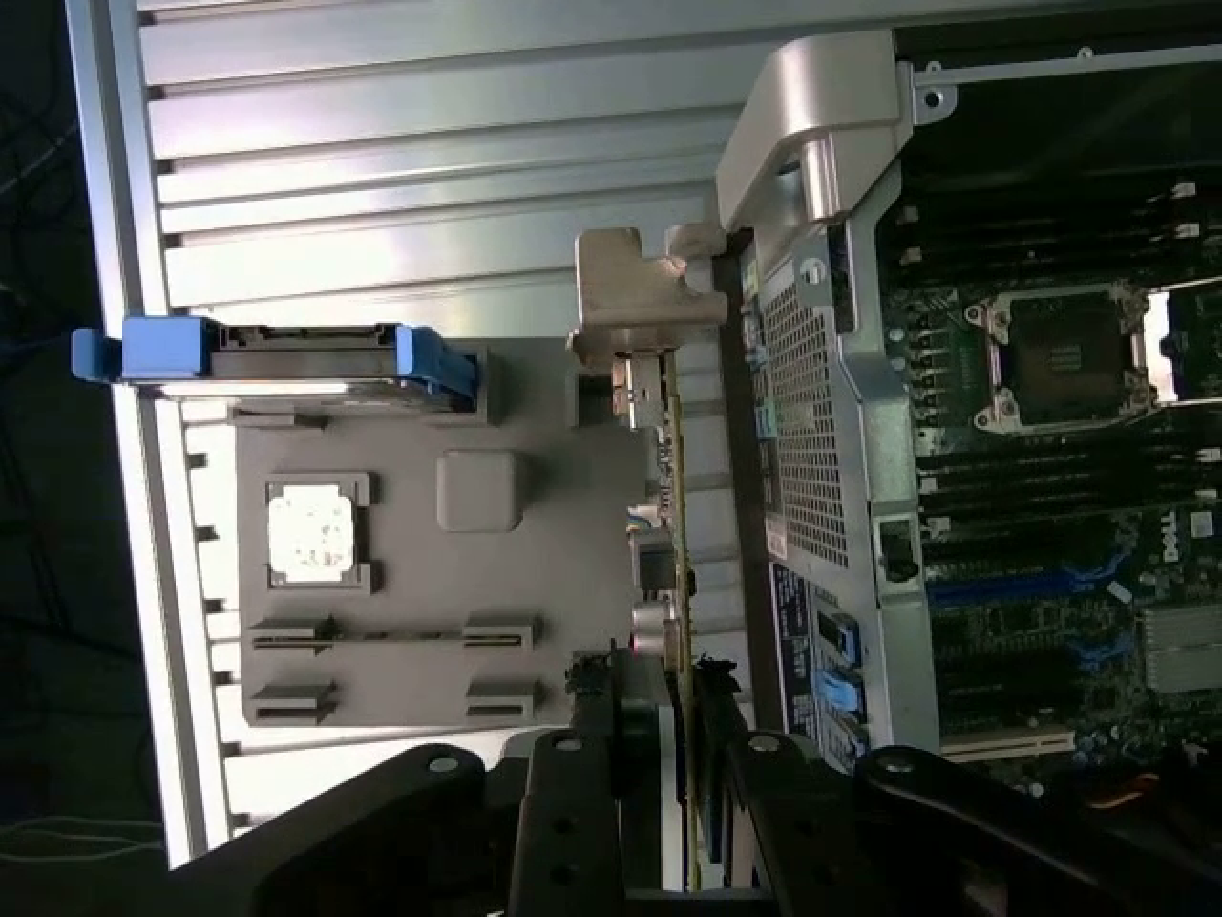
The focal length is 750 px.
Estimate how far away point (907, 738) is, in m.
0.243
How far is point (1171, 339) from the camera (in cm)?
38.7
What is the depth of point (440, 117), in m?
0.405
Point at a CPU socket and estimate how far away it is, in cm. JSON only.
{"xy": [1066, 354], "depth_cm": 38.9}
